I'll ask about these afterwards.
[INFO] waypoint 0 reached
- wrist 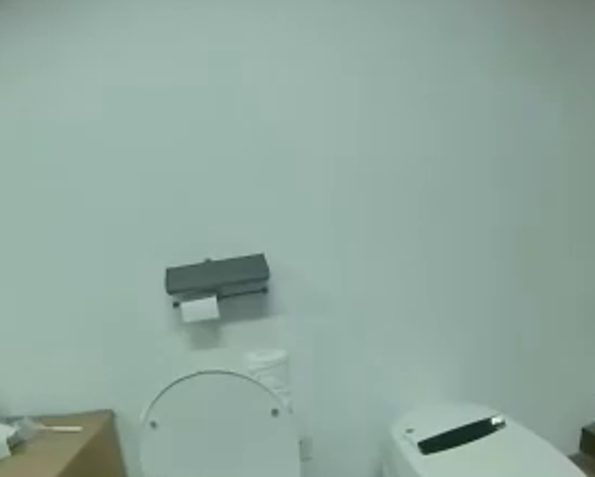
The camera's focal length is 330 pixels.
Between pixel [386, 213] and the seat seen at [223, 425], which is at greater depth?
pixel [386, 213]
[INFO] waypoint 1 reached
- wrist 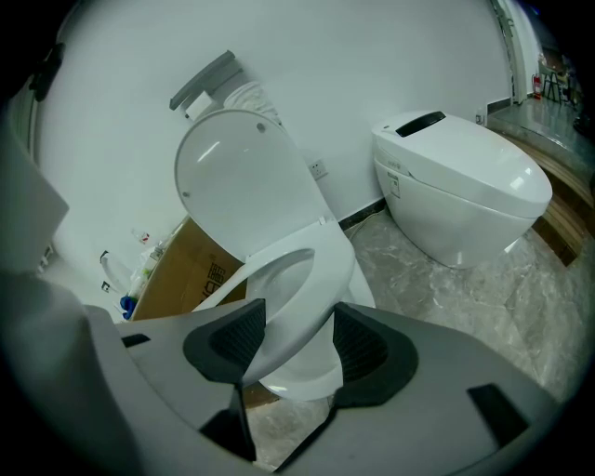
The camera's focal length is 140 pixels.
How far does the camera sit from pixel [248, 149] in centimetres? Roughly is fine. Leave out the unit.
29
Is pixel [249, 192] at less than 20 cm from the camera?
No.
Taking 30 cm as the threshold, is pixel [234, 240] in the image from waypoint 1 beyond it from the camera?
Yes.
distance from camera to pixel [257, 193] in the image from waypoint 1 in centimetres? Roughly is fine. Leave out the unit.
35
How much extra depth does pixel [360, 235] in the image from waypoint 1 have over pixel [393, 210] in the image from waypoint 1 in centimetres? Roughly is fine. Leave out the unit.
20
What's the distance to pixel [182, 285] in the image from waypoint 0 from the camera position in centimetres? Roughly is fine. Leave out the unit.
86
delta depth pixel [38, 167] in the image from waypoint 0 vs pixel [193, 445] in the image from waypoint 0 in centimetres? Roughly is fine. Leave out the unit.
27
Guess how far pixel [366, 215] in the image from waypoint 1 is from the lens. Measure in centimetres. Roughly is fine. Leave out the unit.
86
